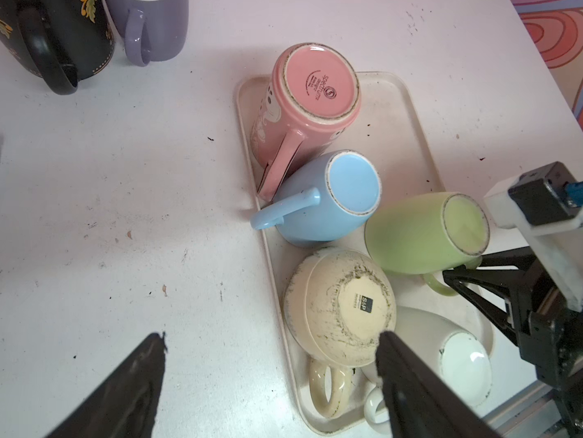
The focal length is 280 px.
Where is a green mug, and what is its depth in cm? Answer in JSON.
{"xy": [429, 234], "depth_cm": 25.1}
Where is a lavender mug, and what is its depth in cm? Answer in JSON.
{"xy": [163, 7], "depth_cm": 27.4}
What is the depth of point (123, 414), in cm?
7.0
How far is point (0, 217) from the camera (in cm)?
25.8
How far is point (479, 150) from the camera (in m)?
0.44
